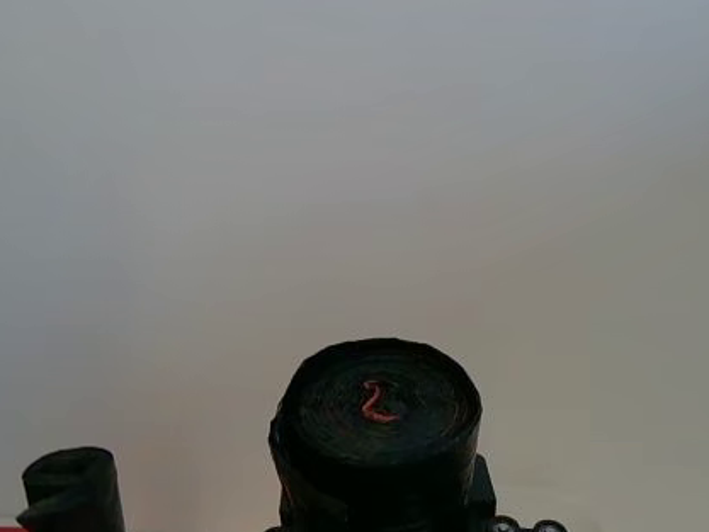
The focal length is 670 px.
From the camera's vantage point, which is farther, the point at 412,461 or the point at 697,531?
the point at 697,531

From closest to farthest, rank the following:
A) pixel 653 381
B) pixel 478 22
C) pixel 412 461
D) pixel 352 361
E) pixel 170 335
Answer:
pixel 412 461 < pixel 352 361 < pixel 478 22 < pixel 653 381 < pixel 170 335

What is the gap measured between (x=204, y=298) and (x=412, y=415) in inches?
15.06

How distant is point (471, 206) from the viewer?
452 mm

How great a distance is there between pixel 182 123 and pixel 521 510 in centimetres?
34.5

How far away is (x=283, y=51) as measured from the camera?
443 millimetres

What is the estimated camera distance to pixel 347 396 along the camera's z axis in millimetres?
137

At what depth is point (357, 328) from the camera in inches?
19.16

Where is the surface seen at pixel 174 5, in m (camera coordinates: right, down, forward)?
(-0.119, -0.172, 0.446)

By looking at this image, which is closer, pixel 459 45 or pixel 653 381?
pixel 459 45

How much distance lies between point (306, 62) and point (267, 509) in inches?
13.70

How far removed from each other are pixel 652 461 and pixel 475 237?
0.213 meters

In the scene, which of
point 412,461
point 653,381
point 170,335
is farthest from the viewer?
point 170,335

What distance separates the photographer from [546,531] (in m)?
0.138

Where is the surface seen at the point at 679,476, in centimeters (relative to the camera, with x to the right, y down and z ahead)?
(23.9, 15.5, 48.2)

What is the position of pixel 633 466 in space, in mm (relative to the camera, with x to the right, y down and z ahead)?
(205, 148, 484)

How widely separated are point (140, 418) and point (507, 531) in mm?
446

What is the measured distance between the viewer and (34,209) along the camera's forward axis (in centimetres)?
49.7

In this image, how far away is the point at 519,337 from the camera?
0.471m

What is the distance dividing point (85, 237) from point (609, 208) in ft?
1.219

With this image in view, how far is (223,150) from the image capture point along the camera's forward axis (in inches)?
18.35

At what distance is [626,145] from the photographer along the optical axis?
0.428 metres

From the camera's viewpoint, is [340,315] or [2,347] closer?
[340,315]
